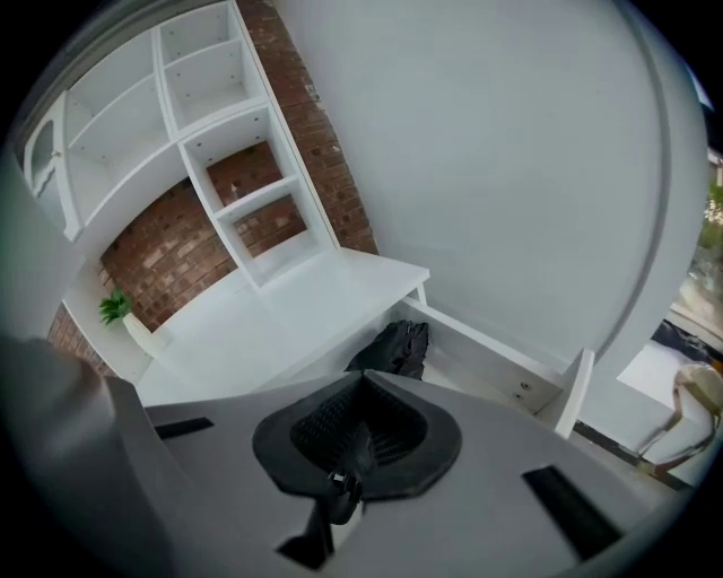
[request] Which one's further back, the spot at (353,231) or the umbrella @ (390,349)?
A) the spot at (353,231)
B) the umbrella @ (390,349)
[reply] A) the spot at (353,231)
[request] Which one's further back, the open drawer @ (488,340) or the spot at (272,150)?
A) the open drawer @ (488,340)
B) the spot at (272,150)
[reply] B) the spot at (272,150)
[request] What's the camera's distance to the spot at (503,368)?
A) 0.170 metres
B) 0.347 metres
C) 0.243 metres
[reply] A) 0.170 metres
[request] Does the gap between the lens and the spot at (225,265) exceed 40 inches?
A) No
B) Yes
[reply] A) No
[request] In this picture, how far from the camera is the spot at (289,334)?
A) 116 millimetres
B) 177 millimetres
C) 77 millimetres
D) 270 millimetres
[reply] D) 270 millimetres
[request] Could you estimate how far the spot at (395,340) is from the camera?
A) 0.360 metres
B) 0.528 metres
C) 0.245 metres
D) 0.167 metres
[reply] C) 0.245 metres
